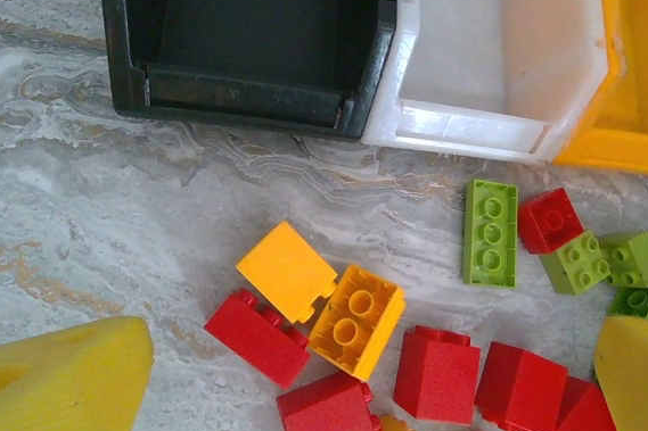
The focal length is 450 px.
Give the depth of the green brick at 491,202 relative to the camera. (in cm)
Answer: Approx. 28.2 centimetres
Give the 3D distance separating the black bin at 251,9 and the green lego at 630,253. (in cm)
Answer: Approx. 27.7 centimetres
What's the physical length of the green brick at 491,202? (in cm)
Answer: Approx. 6.3 centimetres
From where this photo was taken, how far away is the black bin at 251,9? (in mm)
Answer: Approx. 264 millimetres
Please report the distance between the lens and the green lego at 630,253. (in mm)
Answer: Approx. 279 millimetres
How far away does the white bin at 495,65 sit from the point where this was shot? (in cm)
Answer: Approx. 31.1 centimetres
